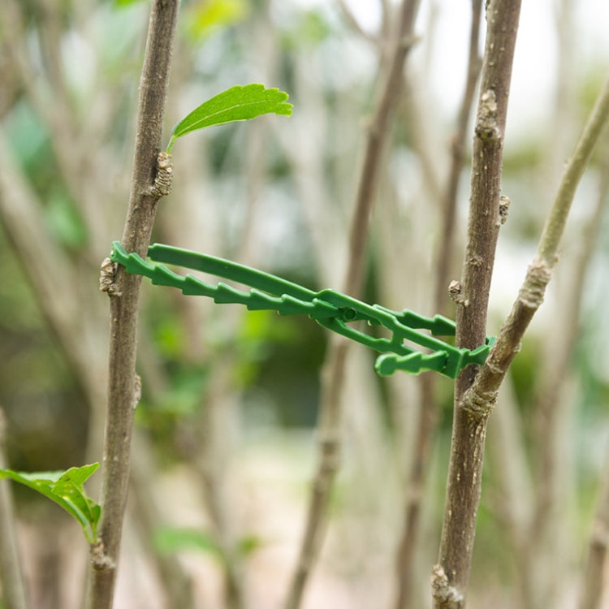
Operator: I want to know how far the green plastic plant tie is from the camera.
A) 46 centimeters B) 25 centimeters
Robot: B)
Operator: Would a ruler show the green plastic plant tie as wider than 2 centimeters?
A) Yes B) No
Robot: B)
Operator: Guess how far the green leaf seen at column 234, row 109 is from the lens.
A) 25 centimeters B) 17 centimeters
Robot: A)
